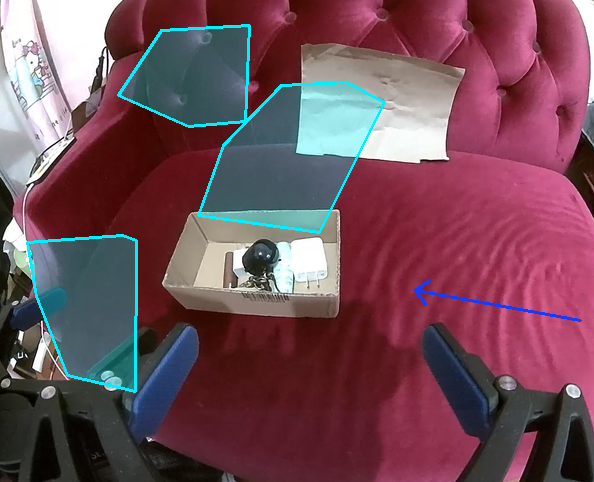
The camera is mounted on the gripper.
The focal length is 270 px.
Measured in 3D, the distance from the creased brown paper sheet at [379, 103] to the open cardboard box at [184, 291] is 18.7 inches.
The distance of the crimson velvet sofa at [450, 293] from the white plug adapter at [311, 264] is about 7.5 inches.
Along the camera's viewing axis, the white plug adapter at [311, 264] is 13.3 inches out.
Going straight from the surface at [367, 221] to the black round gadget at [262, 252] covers 6.7 inches.
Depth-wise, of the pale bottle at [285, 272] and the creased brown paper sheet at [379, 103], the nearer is the pale bottle.
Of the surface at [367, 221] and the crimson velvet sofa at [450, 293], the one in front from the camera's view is the crimson velvet sofa at [450, 293].
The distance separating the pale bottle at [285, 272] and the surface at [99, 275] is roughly 14.5 inches.
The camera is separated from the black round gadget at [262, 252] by 13.2 inches.
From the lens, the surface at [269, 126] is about 22.2 inches away.
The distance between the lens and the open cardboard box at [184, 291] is 12.2 inches.
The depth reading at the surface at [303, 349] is 11.9 inches.
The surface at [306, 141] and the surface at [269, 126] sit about 4.0 inches from each other.
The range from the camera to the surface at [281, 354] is 11.9 inches.
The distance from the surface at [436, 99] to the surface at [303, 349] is 20.0 inches.
